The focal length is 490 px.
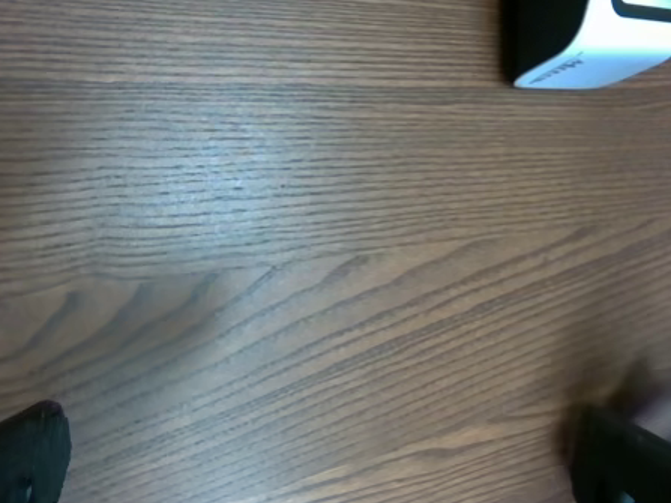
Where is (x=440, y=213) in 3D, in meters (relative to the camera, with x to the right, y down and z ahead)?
(0.062, -0.022, 0.293)

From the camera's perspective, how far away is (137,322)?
22.1 cm

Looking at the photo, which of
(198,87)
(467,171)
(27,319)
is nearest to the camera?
(27,319)

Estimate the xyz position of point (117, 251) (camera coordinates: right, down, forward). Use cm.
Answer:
(-9.8, 0.0, 21.5)

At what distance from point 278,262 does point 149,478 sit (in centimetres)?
12.2

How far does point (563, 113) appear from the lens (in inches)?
13.07

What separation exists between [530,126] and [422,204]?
9.8cm

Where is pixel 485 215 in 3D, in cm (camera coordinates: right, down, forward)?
(9.3, -2.2, 30.8)

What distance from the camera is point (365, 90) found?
265mm

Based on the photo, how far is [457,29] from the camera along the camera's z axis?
0.29 meters

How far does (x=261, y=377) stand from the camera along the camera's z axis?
0.821 feet

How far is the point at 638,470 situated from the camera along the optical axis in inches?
3.04

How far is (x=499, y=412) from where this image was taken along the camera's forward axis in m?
0.33

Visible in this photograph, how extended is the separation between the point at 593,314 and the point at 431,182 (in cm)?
17.3

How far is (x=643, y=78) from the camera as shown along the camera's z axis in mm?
365

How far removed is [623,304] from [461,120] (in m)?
0.20

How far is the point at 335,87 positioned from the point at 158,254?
0.408 ft

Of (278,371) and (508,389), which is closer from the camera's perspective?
(278,371)

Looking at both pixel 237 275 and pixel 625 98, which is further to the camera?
pixel 625 98

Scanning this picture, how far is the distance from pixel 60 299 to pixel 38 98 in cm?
8.5

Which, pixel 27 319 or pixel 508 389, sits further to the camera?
pixel 508 389

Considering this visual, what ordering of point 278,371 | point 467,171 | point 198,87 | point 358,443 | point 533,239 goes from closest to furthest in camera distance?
point 198,87
point 278,371
point 358,443
point 467,171
point 533,239

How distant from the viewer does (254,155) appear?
240mm
